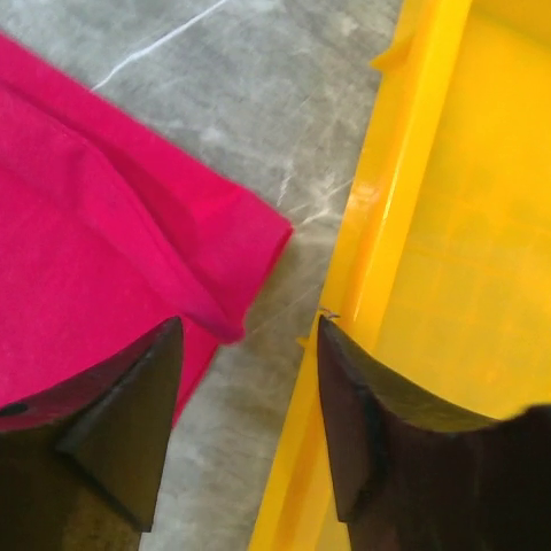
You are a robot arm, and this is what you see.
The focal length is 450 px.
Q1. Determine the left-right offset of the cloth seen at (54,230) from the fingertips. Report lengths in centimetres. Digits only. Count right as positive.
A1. -7.7

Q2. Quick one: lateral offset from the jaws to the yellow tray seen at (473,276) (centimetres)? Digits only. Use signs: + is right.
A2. 11.3

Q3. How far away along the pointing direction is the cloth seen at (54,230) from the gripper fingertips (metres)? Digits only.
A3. 0.044

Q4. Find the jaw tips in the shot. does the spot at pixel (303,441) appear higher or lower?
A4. lower

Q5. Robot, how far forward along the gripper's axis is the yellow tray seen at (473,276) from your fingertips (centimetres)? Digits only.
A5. 6.7

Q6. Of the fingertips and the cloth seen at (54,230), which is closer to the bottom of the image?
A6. the fingertips

